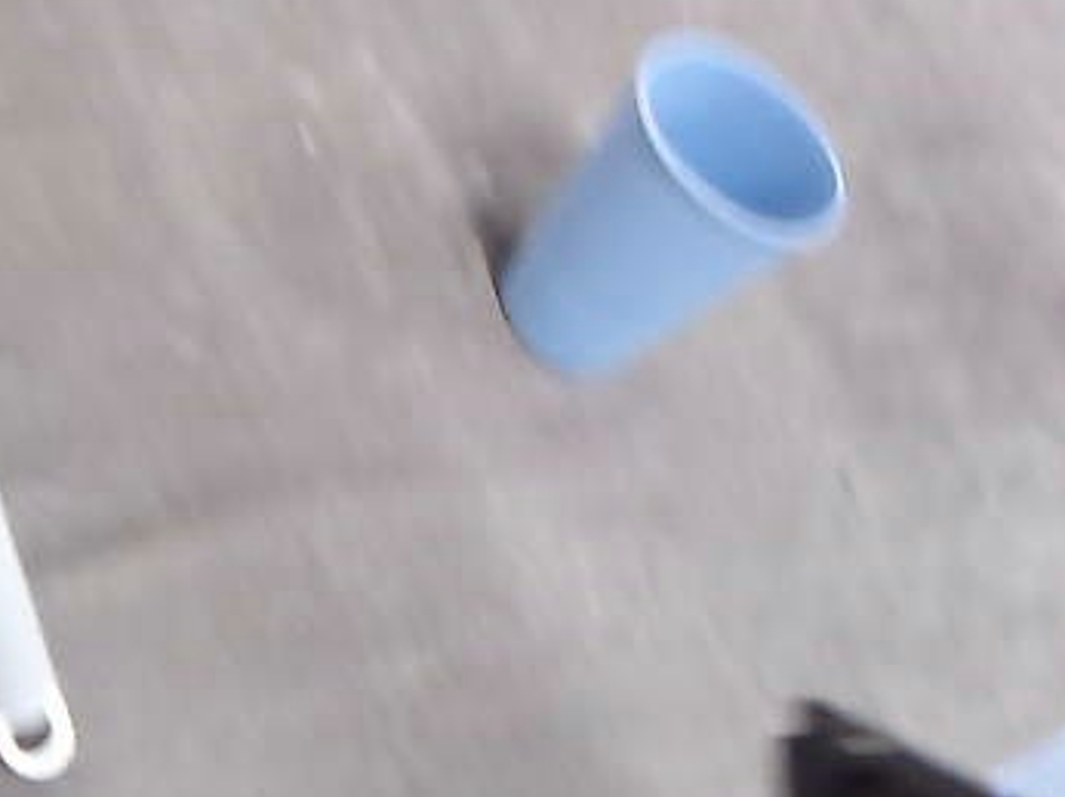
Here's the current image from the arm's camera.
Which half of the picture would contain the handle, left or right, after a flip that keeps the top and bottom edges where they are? right
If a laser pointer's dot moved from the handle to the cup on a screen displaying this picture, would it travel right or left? right
